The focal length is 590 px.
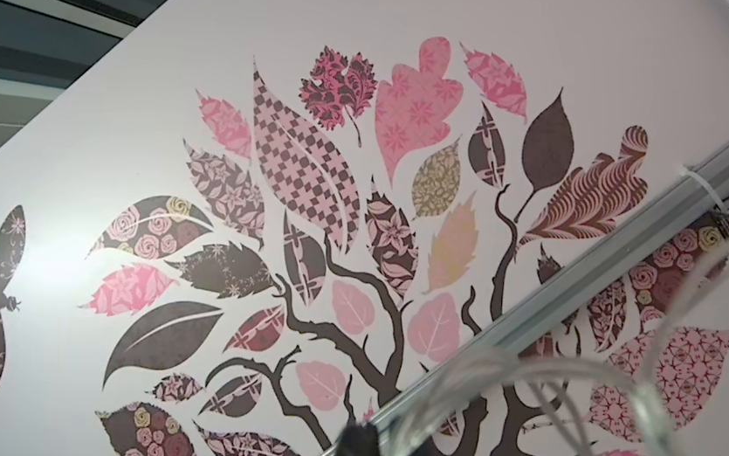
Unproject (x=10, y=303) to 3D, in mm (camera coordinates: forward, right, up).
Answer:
(737, -419, -76)

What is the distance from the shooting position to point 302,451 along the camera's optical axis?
682 millimetres

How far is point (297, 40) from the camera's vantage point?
0.63 meters

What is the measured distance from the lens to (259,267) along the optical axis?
0.67 metres

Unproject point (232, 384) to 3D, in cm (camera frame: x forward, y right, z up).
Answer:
(69.0, -14.5, -15.4)

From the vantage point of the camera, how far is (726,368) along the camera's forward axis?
0.59m

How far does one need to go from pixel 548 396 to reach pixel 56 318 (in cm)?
56.2

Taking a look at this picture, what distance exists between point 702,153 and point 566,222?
5.72 inches

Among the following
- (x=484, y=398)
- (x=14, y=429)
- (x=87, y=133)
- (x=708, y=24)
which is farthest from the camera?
(x=14, y=429)

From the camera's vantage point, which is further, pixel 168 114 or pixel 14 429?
pixel 14 429

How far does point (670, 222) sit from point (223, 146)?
46.8 centimetres

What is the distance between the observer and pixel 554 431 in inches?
24.69

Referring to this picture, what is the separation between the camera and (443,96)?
23.81 inches

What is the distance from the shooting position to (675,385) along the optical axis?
1.961ft

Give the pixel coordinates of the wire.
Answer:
(521, 371)

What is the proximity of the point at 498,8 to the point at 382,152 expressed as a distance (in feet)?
0.61

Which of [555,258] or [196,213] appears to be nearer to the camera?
[555,258]

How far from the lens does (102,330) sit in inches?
28.20
